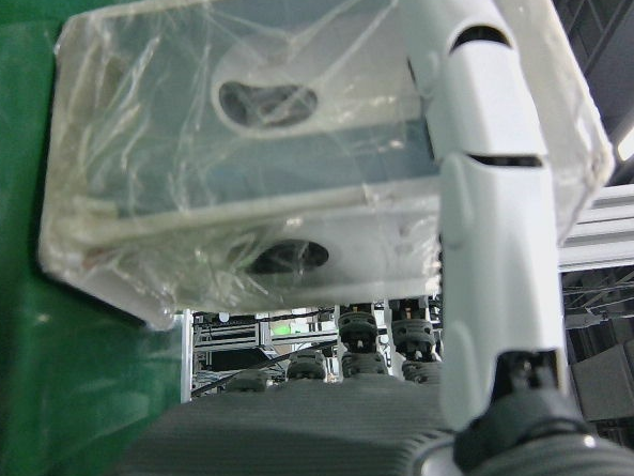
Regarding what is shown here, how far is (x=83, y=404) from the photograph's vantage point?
0.490 ft

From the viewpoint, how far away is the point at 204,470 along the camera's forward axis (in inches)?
2.83

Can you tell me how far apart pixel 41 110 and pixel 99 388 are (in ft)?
0.289

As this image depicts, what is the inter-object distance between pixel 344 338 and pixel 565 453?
131 mm

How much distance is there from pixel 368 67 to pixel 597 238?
34.7 centimetres

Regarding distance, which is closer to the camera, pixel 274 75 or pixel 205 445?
pixel 205 445

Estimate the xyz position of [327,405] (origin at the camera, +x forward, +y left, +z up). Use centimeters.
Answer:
(8.7, -0.2, -2.9)

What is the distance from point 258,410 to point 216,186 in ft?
0.204

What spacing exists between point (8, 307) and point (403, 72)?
11.5 centimetres

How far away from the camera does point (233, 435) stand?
0.257 feet

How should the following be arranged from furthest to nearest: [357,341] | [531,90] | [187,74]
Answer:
[357,341]
[187,74]
[531,90]

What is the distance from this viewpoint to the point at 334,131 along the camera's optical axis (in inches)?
4.97

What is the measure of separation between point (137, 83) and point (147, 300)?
0.073 meters

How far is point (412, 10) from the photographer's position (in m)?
0.088

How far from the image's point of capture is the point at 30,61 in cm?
14.0

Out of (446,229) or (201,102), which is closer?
(446,229)

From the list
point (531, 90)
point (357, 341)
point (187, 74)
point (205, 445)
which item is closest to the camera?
point (205, 445)

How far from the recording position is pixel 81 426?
0.483ft

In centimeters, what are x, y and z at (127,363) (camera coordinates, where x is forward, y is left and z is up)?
(17.9, 6.9, -4.6)

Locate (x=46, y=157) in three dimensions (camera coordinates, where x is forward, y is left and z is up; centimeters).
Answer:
(14.5, 7.9, 2.4)

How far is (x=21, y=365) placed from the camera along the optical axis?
124mm

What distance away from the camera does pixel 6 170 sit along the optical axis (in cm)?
12.5
